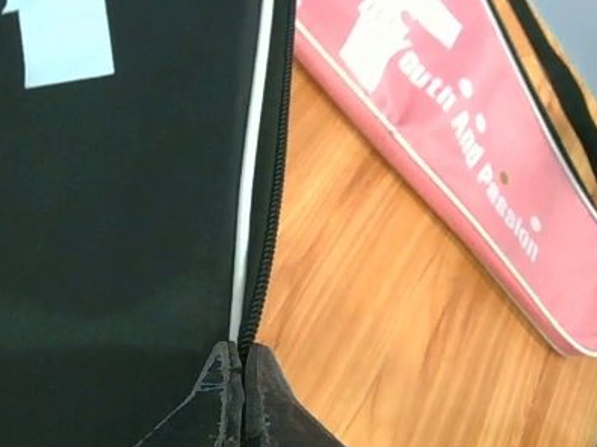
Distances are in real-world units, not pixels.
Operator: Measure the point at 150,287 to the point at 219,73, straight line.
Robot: 6.4 centimetres
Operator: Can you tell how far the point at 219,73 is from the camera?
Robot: 18.8 centimetres
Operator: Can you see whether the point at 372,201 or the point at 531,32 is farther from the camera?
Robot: the point at 531,32
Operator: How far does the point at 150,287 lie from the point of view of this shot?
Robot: 17.1 centimetres
